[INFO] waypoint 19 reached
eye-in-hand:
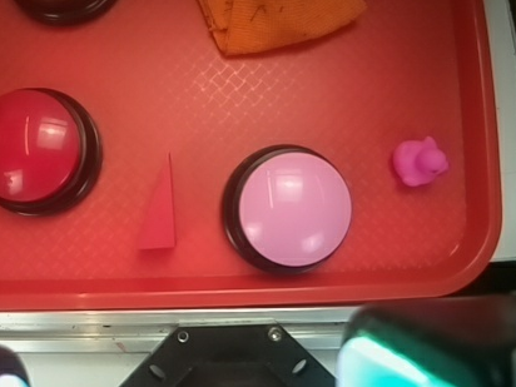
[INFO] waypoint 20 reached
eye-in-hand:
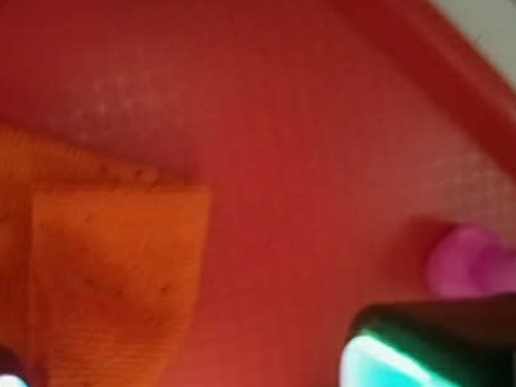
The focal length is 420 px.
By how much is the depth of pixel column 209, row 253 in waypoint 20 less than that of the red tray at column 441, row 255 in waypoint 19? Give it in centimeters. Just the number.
16.5
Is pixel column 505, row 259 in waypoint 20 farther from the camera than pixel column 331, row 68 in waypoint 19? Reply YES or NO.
NO
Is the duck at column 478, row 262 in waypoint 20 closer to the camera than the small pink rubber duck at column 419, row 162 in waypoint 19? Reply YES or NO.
YES
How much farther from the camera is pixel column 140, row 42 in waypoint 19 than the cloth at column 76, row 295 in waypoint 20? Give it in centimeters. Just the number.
17.1
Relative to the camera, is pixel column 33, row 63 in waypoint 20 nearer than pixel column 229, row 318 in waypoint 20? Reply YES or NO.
YES
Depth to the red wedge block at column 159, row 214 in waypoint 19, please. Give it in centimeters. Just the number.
26.0
